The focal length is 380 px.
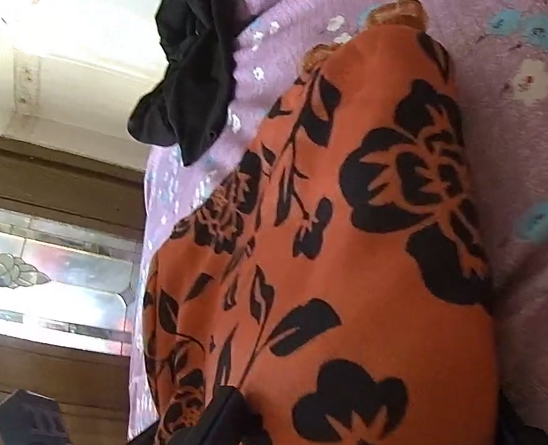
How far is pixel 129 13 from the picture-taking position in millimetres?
830

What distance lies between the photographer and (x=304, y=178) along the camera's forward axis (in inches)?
5.65

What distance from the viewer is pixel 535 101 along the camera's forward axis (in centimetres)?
11.0

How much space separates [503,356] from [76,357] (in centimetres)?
112.8

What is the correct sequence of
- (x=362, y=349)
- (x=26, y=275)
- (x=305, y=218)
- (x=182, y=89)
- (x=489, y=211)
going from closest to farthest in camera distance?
(x=362, y=349) < (x=489, y=211) < (x=305, y=218) < (x=182, y=89) < (x=26, y=275)

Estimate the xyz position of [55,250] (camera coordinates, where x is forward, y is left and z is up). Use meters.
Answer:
(1.042, 0.685, -0.055)

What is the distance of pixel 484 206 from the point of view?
0.116 meters

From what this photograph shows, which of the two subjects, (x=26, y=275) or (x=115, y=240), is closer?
(x=26, y=275)

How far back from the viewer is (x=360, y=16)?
24.4cm

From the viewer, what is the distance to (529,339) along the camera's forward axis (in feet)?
0.286

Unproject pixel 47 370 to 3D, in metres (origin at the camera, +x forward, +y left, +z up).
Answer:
(0.891, 0.673, -0.374)

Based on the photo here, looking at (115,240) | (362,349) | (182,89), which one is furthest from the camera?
(115,240)

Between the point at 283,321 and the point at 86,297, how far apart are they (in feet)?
3.629

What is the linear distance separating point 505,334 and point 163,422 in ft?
0.677

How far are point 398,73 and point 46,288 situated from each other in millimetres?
1158

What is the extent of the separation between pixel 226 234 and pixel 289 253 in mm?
86

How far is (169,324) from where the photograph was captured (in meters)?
0.240

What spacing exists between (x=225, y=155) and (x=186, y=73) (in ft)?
0.593

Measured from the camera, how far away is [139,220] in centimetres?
121.2

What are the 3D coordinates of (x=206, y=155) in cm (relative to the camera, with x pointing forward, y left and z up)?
(49.1, 9.0, 8.9)

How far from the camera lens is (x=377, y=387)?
8.0cm

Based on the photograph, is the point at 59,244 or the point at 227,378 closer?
the point at 227,378

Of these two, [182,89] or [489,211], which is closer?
[489,211]
